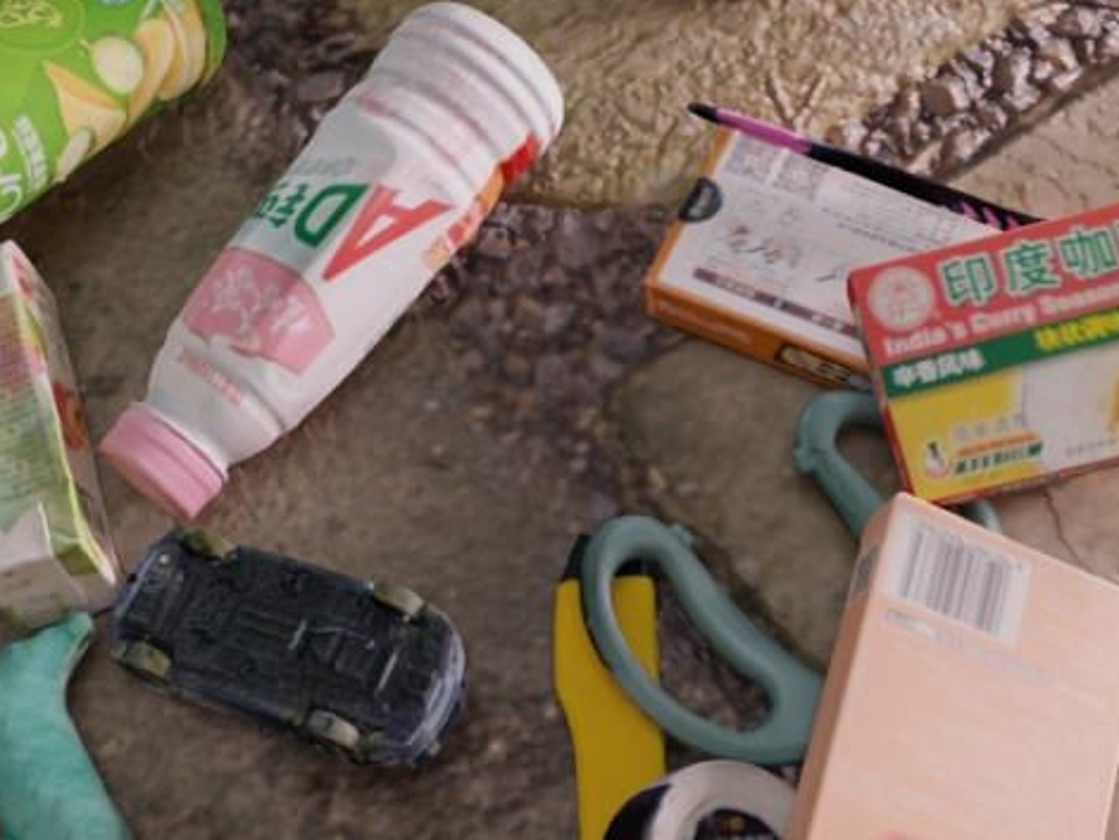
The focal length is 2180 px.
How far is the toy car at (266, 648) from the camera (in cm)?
69.5
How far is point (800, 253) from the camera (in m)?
0.71
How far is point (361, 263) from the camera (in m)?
0.71
